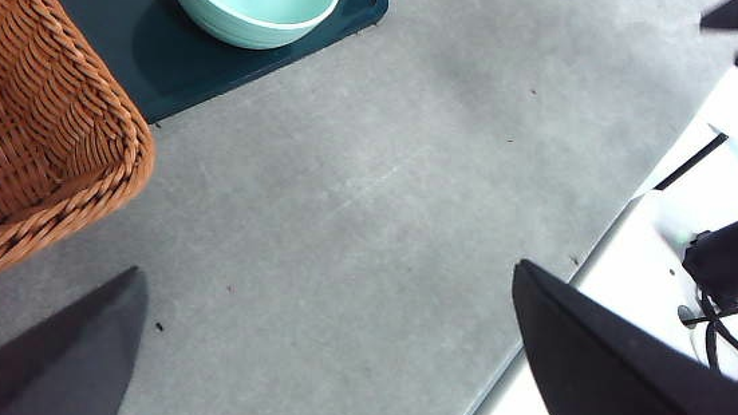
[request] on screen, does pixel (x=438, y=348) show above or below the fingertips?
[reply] Below.
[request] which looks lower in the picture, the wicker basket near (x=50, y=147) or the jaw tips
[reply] The jaw tips.
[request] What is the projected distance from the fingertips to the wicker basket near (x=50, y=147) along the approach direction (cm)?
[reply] 20.2 cm.
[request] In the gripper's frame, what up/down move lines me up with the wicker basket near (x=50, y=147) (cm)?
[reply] Down 5.1 cm.
